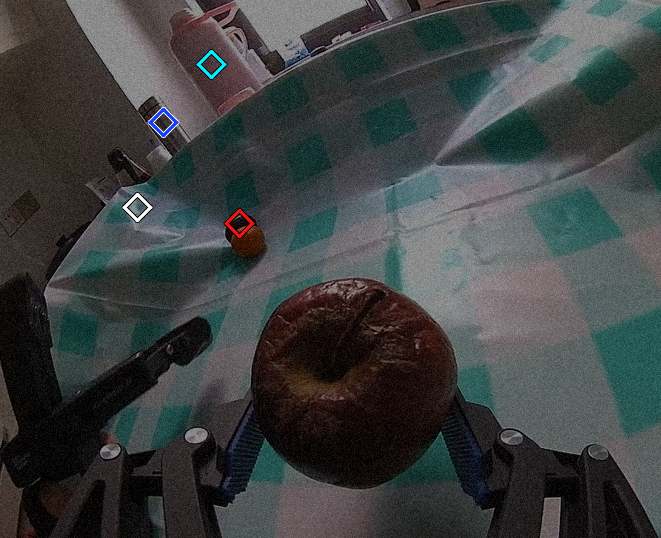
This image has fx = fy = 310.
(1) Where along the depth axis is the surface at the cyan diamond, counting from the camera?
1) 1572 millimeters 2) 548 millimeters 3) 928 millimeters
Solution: 2) 548 millimeters
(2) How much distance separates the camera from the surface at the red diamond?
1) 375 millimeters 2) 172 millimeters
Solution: 1) 375 millimeters
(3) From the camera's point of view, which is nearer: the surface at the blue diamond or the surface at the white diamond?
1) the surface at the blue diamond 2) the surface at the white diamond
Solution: 2) the surface at the white diamond
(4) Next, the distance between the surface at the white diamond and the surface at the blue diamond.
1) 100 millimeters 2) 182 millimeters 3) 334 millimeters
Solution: 3) 334 millimeters
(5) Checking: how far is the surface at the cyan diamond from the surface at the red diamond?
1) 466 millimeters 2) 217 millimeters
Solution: 1) 466 millimeters
